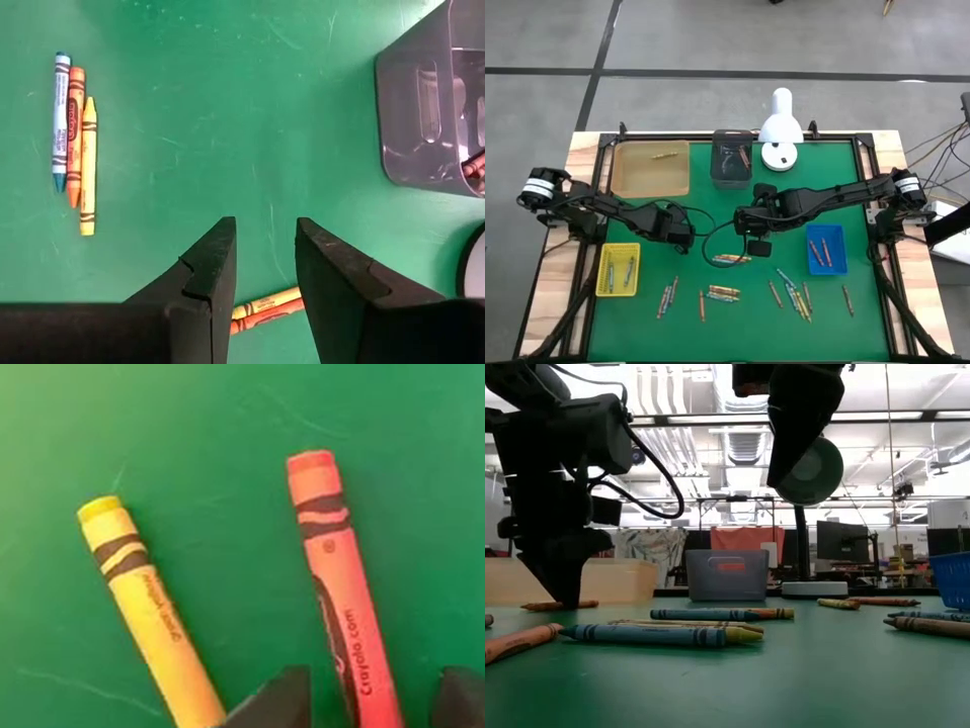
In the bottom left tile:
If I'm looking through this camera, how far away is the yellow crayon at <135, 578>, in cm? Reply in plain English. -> The estimated depth of the yellow crayon at <135, 578> from the camera is 11.3 cm.
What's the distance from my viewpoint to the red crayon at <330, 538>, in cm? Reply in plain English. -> Measured from the camera, the red crayon at <330, 538> is 10.3 cm away.
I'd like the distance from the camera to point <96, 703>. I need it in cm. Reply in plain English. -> Measured from the camera, point <96, 703> is 12.3 cm away.
